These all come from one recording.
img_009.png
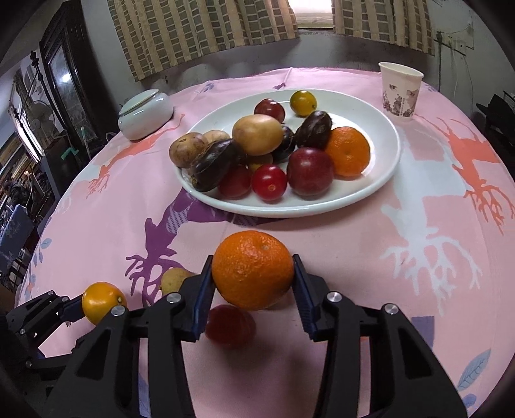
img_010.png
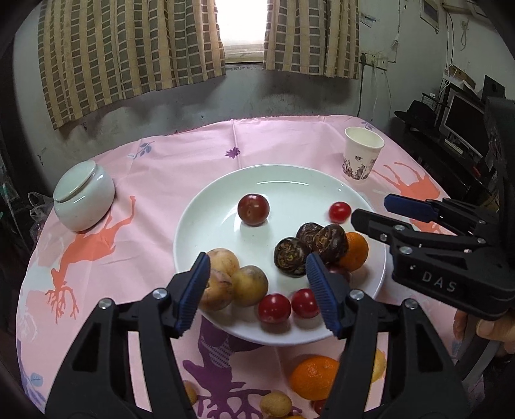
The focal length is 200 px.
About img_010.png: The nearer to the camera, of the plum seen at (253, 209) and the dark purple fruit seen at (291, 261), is the dark purple fruit.
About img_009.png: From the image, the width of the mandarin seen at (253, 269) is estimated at 45 mm.
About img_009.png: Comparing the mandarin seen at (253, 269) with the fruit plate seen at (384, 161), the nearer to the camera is the mandarin.
